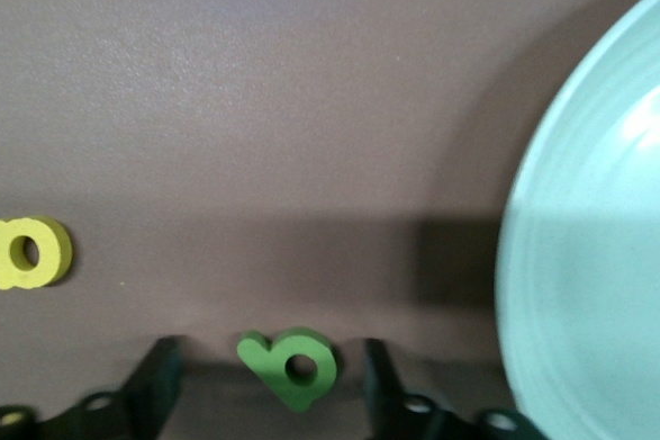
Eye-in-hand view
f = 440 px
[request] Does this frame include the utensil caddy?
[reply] No.
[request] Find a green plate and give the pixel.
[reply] (x=593, y=268)
